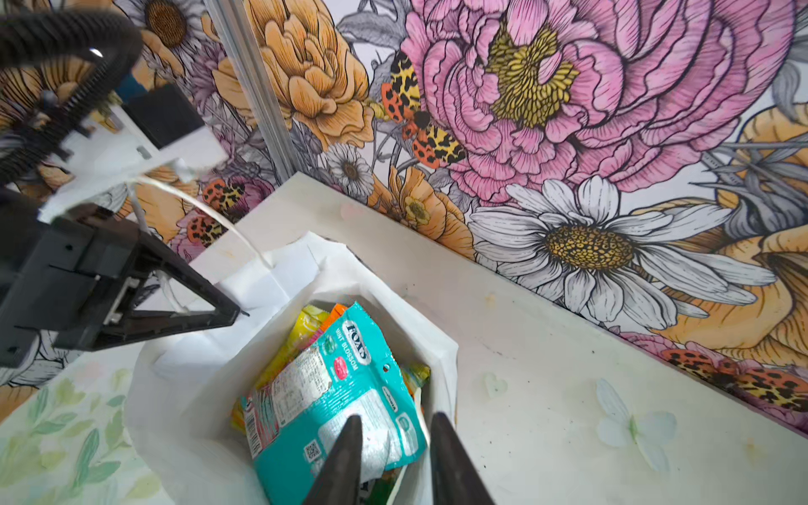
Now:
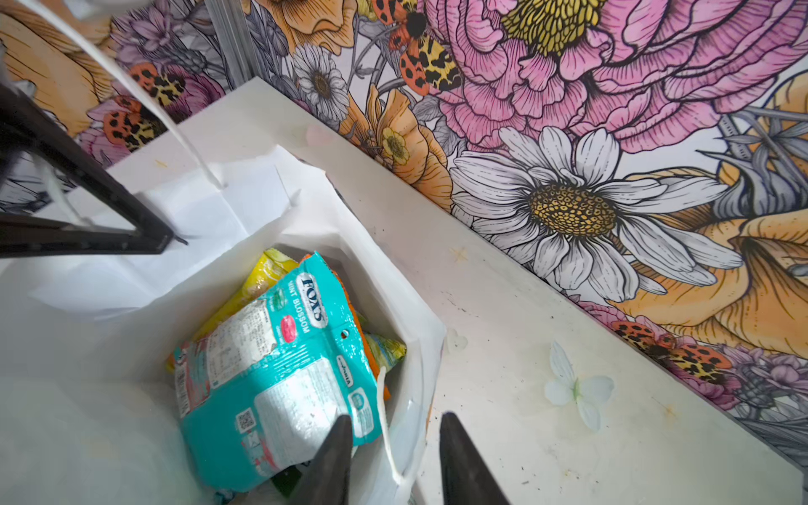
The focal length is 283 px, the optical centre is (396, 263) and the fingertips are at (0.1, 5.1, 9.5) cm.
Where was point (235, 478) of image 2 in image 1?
out of view
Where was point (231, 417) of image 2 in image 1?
[300, 450]
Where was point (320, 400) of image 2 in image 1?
[373, 425]
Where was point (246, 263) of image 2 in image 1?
[289, 321]
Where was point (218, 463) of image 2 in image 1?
[292, 491]
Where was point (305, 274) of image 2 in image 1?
[348, 321]
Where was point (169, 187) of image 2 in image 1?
[237, 275]
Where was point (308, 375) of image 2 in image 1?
[361, 405]
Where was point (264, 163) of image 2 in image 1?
[300, 245]
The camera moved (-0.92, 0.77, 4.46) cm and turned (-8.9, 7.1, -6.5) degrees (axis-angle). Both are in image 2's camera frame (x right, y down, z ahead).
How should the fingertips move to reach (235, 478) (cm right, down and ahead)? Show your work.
In image 1: out of view, so can't triangulate
Depth by eye ≈ 20.2 cm
Right of the camera ≈ -11.5 cm
Down from the camera ≈ 14.3 cm
From the fingertips = (right, down, depth) - fingertips = (-11.5, 14.3, 20.2) - (0.1, 5.1, 9.5) = (-11.6, 9.2, 10.7) cm
Is that point where the fingertips would close? no
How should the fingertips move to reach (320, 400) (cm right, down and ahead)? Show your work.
In image 1: (373, 425)
Lens distortion: small, but non-square pixels can throw off triangulation
Depth by eye ≈ 19.2 cm
Right of the camera ≈ -5.2 cm
Down from the camera ≈ 8.6 cm
From the fingertips = (right, down, depth) - fingertips = (-5.2, 8.6, 19.2) - (0.1, 5.1, 9.5) = (-5.3, 3.5, 9.7) cm
Is that point where the fingertips would close? no
